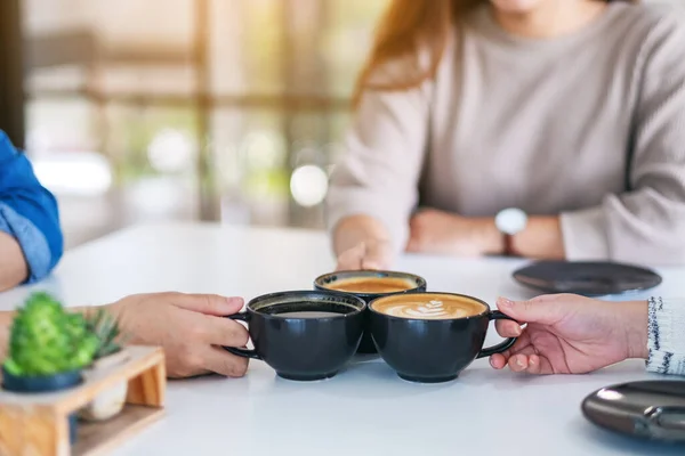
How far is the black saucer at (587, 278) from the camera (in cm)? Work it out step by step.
Endpoints: (513, 278), (662, 278)
Real span ≈ 22.4 cm
Span in pixels = 662 - 513 = 149 px
Focal length ≈ 840 px
Distance = focal length · real span / span in pixels = 840 · 22.4 / 149 = 126.3 cm
